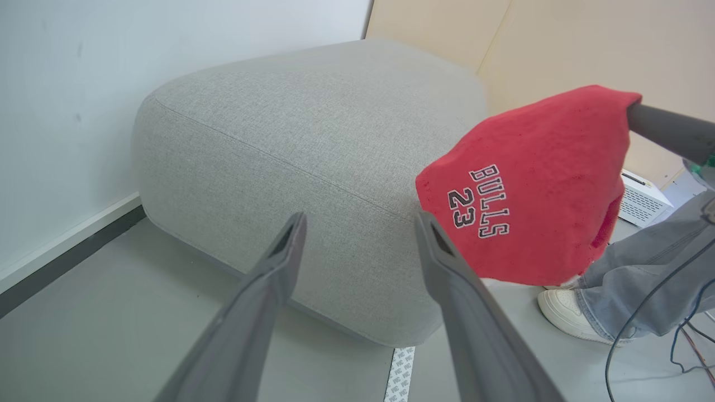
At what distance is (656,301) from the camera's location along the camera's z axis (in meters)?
0.538

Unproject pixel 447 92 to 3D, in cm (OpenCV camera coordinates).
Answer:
(21.9, -29.5, 65.7)

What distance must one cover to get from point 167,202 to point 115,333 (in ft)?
0.770

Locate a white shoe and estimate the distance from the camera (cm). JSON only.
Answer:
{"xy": [570, 312], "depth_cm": 65.2}

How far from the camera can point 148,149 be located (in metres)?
0.385

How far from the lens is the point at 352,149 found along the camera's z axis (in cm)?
37.9

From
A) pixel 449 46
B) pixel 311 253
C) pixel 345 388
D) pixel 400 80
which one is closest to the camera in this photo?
pixel 311 253

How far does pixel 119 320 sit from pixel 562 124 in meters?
0.656

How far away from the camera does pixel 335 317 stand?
1.418 ft

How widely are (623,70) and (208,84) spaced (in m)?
1.533

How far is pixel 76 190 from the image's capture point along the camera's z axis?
0.440m

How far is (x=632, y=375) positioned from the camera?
0.628 metres

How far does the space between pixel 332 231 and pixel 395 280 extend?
104 mm

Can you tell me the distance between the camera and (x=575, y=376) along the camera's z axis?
0.592m

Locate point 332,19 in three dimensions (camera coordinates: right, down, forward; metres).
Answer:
(-0.093, -0.714, 0.979)

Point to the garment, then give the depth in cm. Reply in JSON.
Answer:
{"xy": [530, 183], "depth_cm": 21.2}

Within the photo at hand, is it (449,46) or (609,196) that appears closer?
(609,196)

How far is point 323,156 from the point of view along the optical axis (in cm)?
36.5

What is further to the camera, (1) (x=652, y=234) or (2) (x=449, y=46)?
(2) (x=449, y=46)
